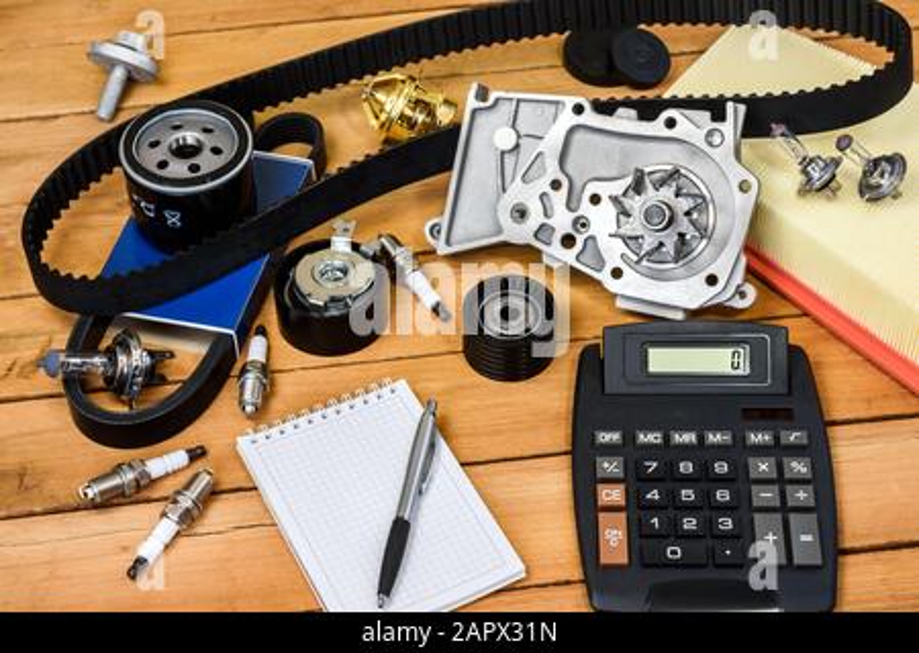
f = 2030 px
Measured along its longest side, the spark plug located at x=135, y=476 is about 7.5 centimetres.
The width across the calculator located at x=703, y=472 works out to 14.6 centimetres.
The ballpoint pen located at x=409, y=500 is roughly 1.0 centimetres across.
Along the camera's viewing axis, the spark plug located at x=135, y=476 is 114.7 centimetres out.
